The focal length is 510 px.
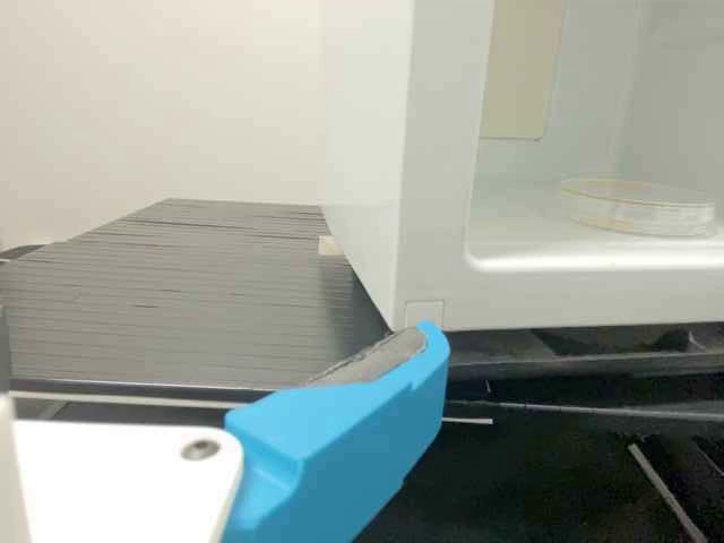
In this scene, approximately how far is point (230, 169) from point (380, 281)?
824 millimetres

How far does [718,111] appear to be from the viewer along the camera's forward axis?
1.317 ft

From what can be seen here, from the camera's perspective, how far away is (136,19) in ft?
3.047

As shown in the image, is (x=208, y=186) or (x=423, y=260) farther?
(x=208, y=186)

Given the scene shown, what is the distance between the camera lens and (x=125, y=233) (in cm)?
57.1

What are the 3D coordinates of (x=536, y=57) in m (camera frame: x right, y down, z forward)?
(0.163, -0.199, 0.479)

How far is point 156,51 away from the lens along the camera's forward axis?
945 mm

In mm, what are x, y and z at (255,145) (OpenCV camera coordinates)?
(-208, -245, 997)

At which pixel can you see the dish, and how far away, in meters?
[639,209], 0.304 meters

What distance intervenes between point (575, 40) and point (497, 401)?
383 mm

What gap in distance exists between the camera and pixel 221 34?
93.6 centimetres

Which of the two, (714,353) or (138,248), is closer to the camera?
(714,353)

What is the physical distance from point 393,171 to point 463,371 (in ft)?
0.329

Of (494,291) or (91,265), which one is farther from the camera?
(91,265)

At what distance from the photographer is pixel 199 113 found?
97.9 centimetres

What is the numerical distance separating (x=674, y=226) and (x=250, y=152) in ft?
2.731

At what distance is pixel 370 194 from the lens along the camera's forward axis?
0.913 feet

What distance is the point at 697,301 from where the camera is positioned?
0.868 ft
